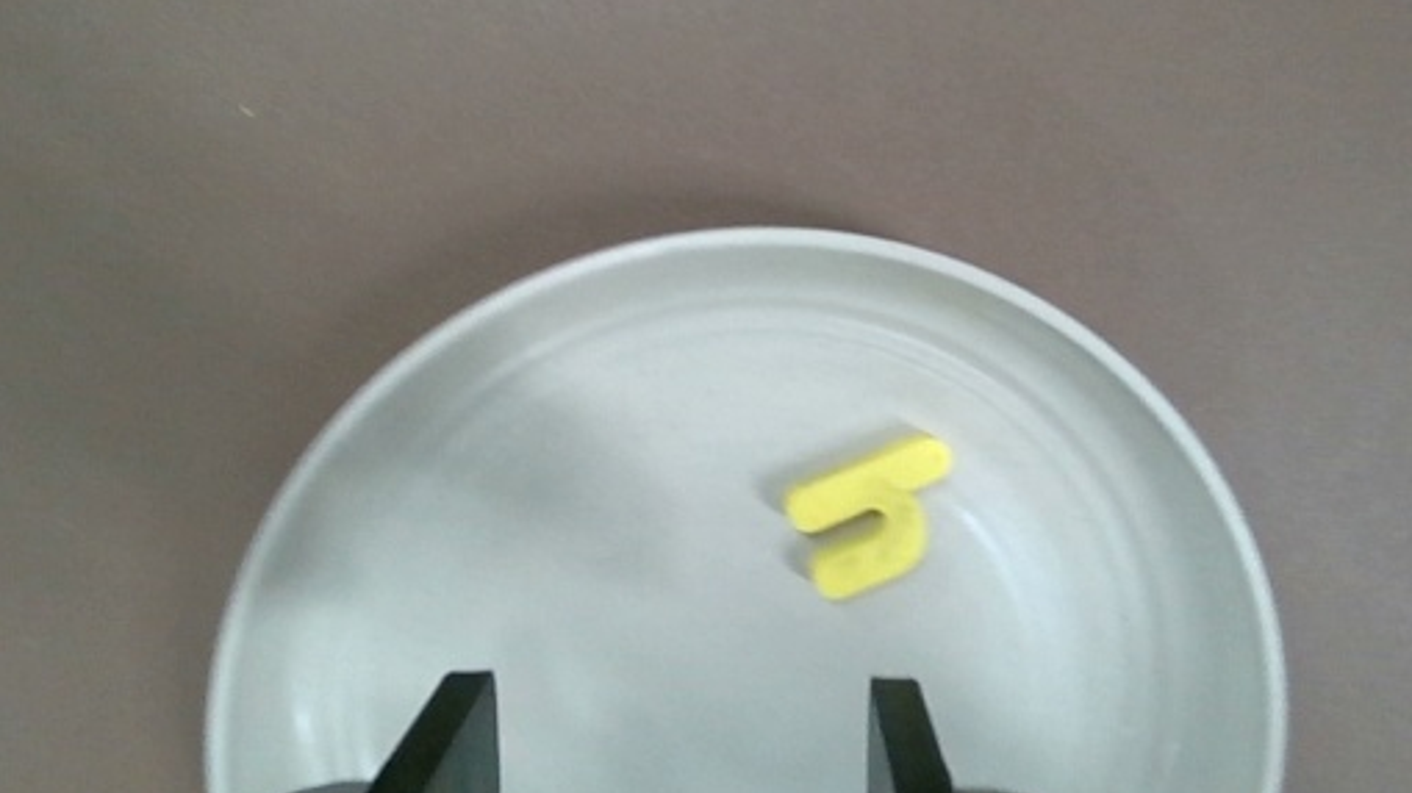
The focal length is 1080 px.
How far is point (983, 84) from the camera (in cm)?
20.8
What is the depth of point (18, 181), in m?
0.198
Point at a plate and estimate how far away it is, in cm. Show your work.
Location: (539, 506)
Edge pixels: (226, 616), (1274, 616)
Span in pixels = 1274 - 226 = 1048 px
Actual span ≈ 19.1 cm
Depth = focal length · actual span / span in pixels = 1080 · 19.1 / 1048 = 19.7 cm
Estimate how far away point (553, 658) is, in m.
0.214
